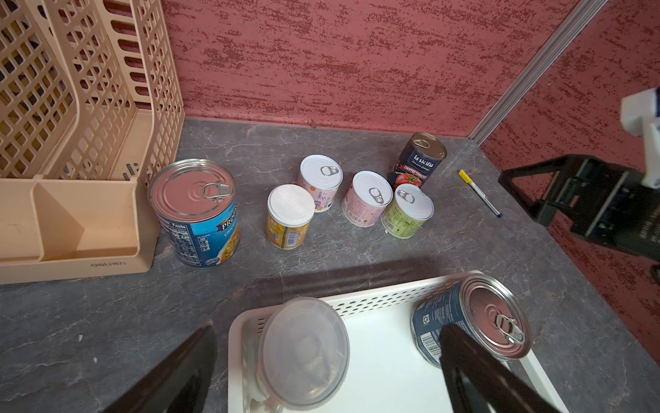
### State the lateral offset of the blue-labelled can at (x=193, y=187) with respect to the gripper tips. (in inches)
left by 5.9

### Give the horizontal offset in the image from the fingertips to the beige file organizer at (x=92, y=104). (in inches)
left by 12.6

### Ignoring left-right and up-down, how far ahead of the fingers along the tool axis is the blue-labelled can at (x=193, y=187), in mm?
179

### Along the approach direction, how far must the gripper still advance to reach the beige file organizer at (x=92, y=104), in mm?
278

